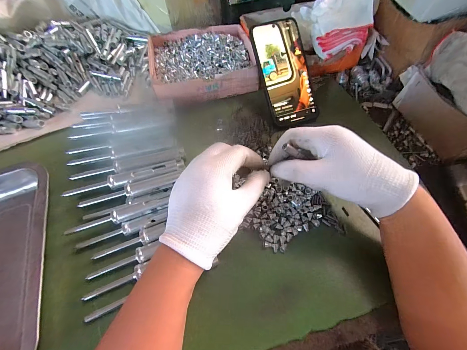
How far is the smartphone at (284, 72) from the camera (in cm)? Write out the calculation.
Edge pixels: (271, 21), (297, 124)
Real size parallel to the image plane: about 16.5 cm
Apparent size = sqrt((297 - 271)^2 + (124 - 21)^2) = 106 px
Focal length: about 230 px
Distance from the camera = focal length * real size / apparent size = 230 * 16.5 / 106 = 35.8 cm
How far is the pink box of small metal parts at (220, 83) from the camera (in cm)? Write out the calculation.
Edge pixels: (148, 61), (256, 62)
Real size parallel to the image plane: about 18.9 cm
Apparent size = sqrt((256 - 148)^2 + (62 - 61)^2) = 108 px
Distance from the camera = focal length * real size / apparent size = 230 * 18.9 / 108 = 40.2 cm
